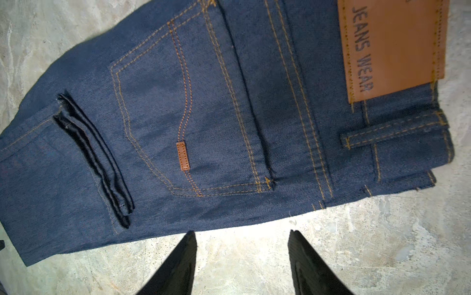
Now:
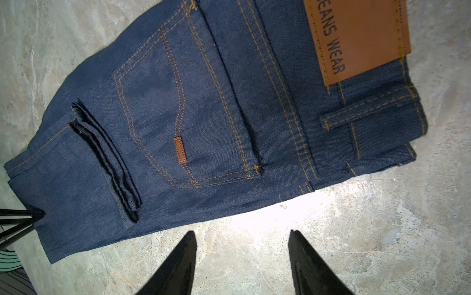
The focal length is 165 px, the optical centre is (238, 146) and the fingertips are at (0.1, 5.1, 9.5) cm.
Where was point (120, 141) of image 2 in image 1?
[113, 140]
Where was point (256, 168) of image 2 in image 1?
[268, 182]
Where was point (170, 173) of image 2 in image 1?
[169, 179]
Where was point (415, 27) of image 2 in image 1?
[451, 44]
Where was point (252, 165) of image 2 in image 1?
[264, 178]
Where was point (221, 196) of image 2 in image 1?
[227, 208]
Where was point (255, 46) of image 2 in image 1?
[278, 54]
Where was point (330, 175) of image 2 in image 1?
[345, 193]
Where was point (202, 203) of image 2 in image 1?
[204, 214]
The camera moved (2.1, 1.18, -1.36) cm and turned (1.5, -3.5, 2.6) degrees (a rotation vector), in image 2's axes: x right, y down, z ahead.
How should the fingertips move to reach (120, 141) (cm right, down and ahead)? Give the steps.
Match in image 1: (113, 140)
Lens distortion: small
Corrected for the turn = (113, 140) rotated by (-1.5, 3.5, -2.6) degrees = (128, 150)
Disparity in y = 150 - 141 = 9 px, too small to triangulate
Depth by eye ≈ 22.9 cm
Right of the camera = (x - centre x) · depth / focal length = (120 - 238) · 22.9 / 165 = -16.4 cm
Down from the camera = (y - centre y) · depth / focal length = (141 - 146) · 22.9 / 165 = -0.7 cm
Offset = (right, down, depth) - fingertips = (-16.4, -0.7, 22.9) - (0.1, 5.1, 9.5) = (-16.5, -5.8, 13.4) cm
Between the fingers? no
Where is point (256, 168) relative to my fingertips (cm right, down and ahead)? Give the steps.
Match in image 1: (268, 182)
Lens distortion: small
Corrected for the turn = (268, 182) rotated by (-1.5, 3.5, -2.6) degrees = (280, 185)
Disparity in x = 280 - 256 = 24 px
Pixels from centre = 280 - 238 = 42 px
Depth = (focal length · move right - pixels from centre · move ahead) / disparity = (165 · 2.1 - 42 · (-1.36)) / 24 = (346.5 - (-57.12)) / 24 = 403.62 / 24 = 16.8 cm
Right of the camera ≈ 1.9 cm
Down from the camera ≈ 2.1 cm
Offset = (right, down, depth) - fingertips = (1.9, 2.1, 16.8) - (0.1, 5.1, 9.5) = (1.8, -3.0, 7.3) cm
Between the fingers? no
